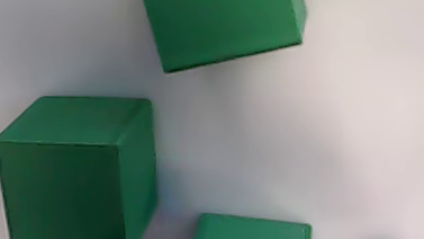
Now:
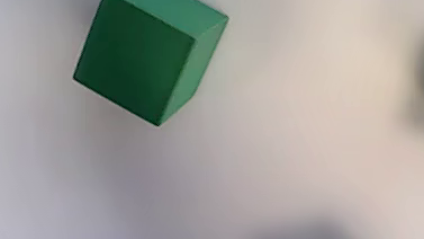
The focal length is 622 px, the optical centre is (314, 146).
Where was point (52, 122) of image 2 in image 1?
out of view
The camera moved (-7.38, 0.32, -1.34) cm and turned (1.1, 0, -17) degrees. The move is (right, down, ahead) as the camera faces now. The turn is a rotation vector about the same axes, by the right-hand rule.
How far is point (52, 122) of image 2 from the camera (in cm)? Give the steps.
Match in image 1: out of view, so can't triangulate
Depth ≈ 15.7 cm
